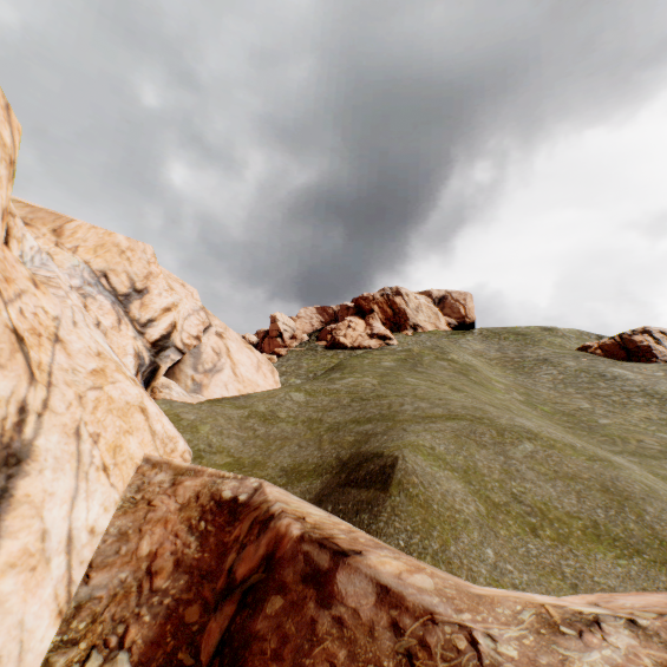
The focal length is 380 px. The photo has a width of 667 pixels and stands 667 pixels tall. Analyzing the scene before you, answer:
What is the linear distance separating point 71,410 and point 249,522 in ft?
12.9

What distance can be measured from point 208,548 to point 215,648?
6.55ft

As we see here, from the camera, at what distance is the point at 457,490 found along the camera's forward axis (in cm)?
742

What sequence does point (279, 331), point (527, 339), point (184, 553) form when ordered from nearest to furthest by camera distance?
1. point (184, 553)
2. point (527, 339)
3. point (279, 331)

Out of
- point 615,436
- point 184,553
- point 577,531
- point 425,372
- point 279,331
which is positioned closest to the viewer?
point 184,553

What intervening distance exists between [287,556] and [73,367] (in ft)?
19.6

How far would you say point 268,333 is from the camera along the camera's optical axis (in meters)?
78.3

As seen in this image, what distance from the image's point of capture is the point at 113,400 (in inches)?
327

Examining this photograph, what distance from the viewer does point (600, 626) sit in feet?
11.7

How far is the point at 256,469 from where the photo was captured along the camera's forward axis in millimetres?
10708

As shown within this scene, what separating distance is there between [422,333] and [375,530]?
67.2 meters

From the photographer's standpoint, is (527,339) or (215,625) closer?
(215,625)

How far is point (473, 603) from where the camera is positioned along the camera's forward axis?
3.76 m

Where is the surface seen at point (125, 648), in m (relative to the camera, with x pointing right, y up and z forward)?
(-2.71, -4.12, 4.72)

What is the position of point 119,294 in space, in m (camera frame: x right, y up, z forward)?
(-8.25, 1.45, 14.61)

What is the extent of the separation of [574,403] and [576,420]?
5437 mm

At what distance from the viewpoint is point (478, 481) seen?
26.2 ft

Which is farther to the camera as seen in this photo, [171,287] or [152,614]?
[171,287]

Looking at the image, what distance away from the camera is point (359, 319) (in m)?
73.9

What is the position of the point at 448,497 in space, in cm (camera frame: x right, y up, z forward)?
(217, -314, 706)

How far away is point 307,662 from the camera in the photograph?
10.9 ft

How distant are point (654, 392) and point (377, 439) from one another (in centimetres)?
2916

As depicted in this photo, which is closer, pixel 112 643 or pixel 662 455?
pixel 112 643
